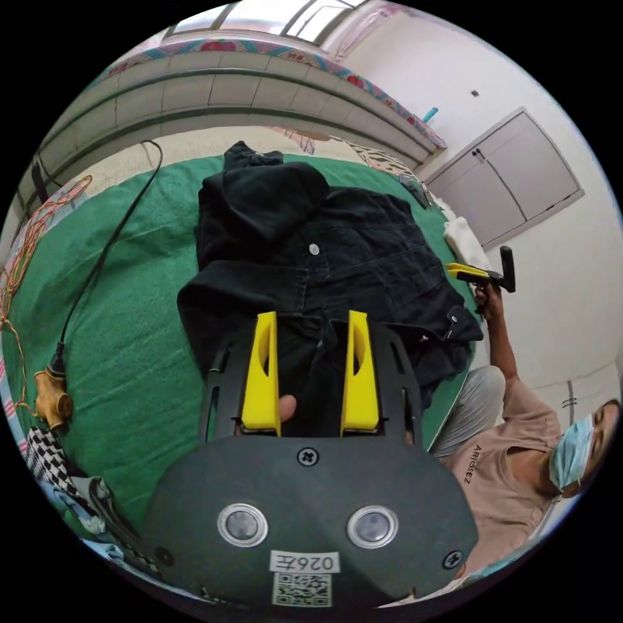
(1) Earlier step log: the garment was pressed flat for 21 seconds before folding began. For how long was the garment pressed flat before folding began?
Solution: It was pressed flat for 21 seconds.
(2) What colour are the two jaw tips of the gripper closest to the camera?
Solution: Yellow
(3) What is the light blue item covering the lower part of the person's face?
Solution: A face mask
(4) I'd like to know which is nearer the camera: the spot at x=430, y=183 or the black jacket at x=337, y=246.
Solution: The black jacket at x=337, y=246.
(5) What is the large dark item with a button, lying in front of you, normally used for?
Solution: Wearing as clothing
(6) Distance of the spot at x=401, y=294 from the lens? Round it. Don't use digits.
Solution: Thirty-six centimetres.
